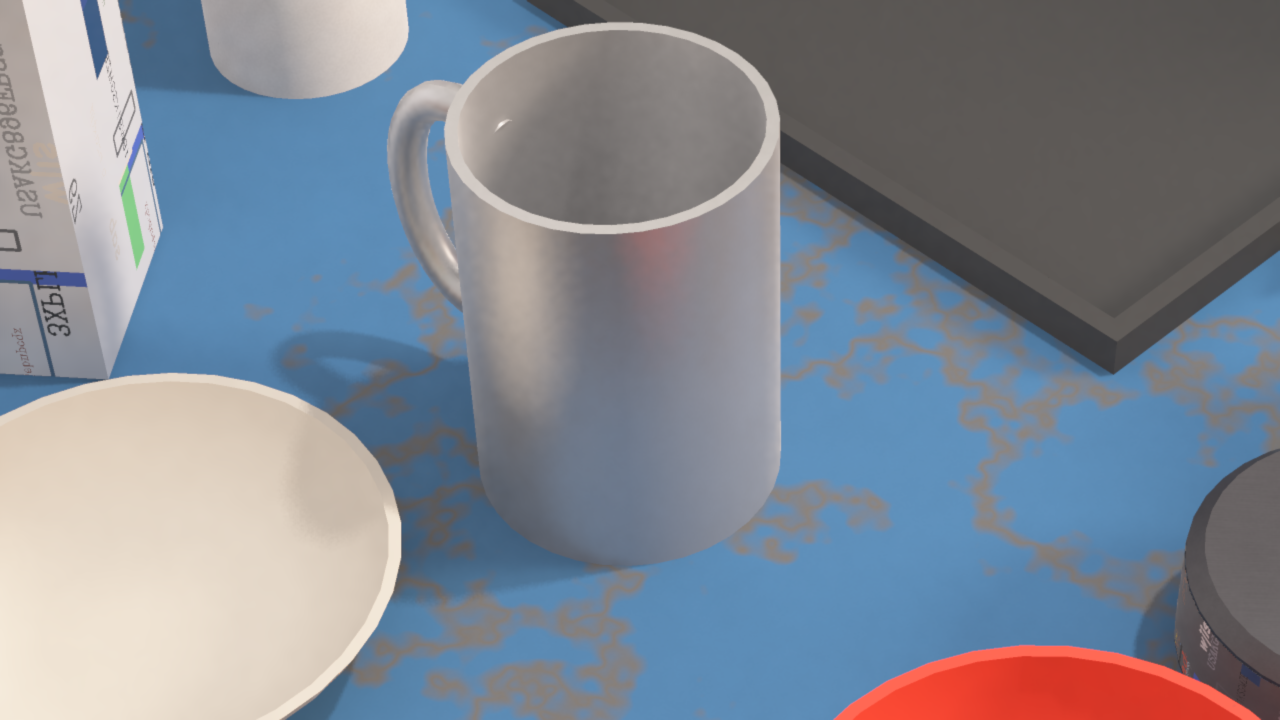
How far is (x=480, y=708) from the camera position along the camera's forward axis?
2.206ft

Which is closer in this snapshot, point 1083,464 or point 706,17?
point 1083,464

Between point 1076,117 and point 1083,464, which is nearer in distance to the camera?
point 1083,464

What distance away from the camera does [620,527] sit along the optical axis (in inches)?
27.33

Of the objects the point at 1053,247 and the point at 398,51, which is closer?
the point at 1053,247

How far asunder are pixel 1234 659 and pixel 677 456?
0.452ft

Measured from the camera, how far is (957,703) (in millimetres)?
622

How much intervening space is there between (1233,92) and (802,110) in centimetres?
12.4

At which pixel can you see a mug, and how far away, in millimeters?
[610,318], 647 millimeters

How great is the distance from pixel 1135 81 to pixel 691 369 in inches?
8.97

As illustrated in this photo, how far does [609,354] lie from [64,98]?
158mm

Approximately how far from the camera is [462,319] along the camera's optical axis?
77.0 cm

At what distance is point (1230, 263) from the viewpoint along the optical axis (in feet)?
2.498

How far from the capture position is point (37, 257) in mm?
729

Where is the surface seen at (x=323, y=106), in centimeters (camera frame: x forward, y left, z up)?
(83.9, 9.3, 7.4)

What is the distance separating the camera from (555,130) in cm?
69.9

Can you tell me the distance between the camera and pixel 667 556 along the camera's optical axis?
2.307ft

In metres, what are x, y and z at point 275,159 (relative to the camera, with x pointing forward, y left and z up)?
(0.822, 0.105, 0.058)
